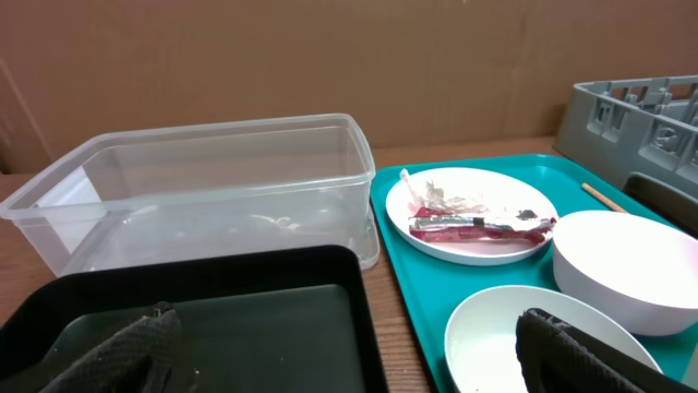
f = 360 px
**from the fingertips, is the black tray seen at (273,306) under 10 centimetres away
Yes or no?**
no

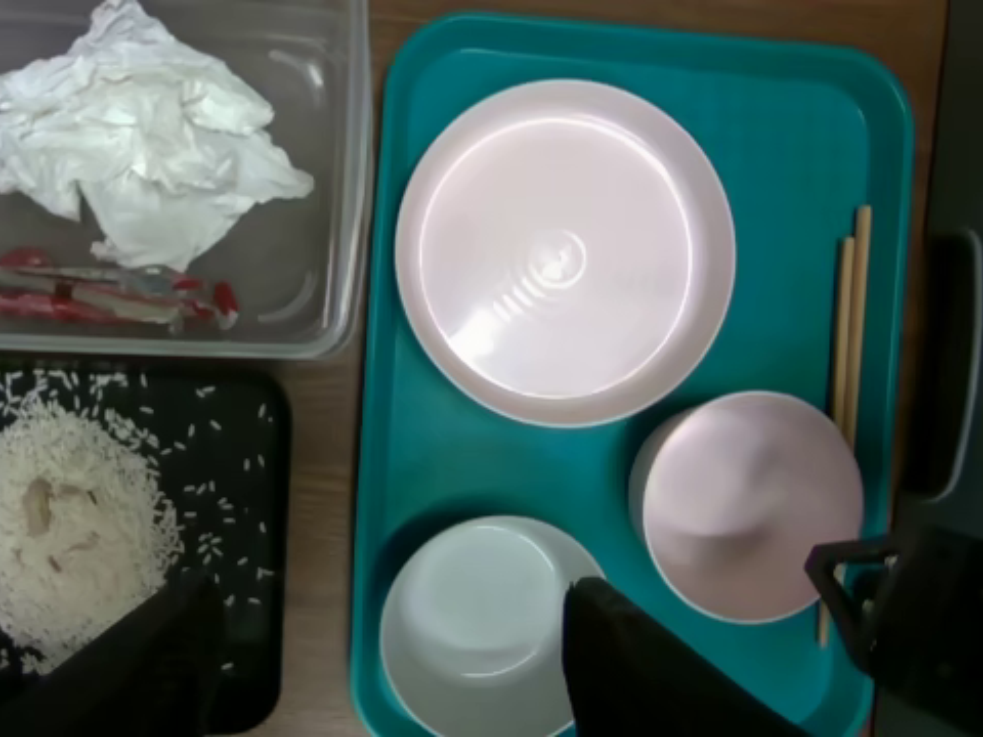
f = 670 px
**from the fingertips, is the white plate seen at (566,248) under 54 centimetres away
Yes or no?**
yes

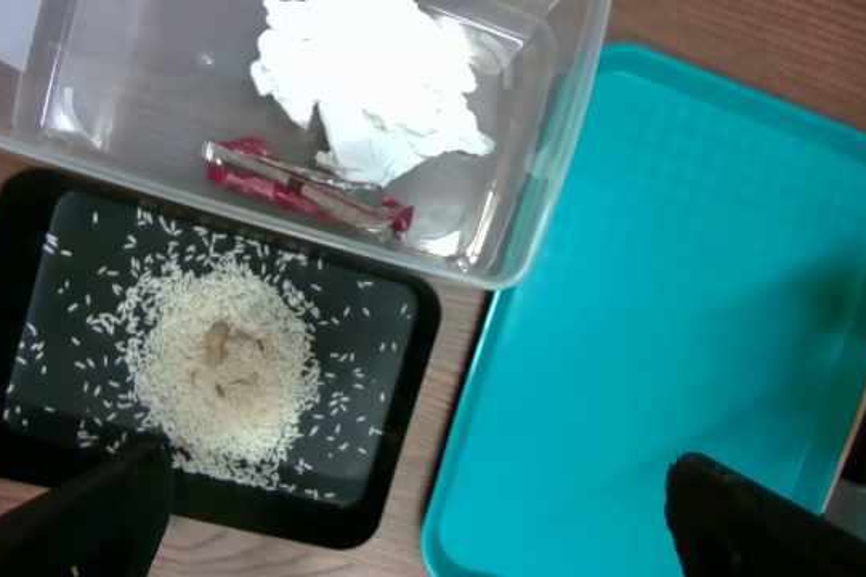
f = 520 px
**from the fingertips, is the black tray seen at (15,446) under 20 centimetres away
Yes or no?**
no

